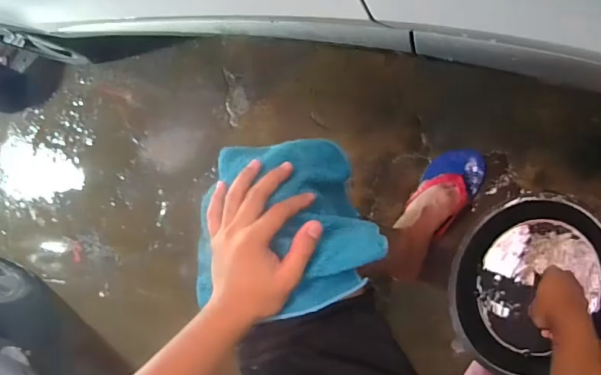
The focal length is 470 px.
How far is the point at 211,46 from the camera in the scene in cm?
125.4

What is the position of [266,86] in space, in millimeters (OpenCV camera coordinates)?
(-81, -249, 1140)

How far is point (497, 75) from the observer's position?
0.85m

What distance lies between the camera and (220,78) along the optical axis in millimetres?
1236

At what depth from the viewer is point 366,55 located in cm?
104.6

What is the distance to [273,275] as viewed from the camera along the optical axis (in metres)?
0.46

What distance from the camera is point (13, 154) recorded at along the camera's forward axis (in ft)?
5.75

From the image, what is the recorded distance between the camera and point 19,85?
5.960 ft

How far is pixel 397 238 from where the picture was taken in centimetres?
81.9

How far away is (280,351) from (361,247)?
5.54 inches

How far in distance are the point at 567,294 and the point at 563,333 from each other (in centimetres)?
6.7

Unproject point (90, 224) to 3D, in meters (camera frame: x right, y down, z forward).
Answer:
(-0.682, 0.117, 1.425)

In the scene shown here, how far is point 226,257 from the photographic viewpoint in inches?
18.27

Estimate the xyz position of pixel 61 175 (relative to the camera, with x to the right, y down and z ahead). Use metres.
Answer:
(-0.847, -0.049, 1.527)
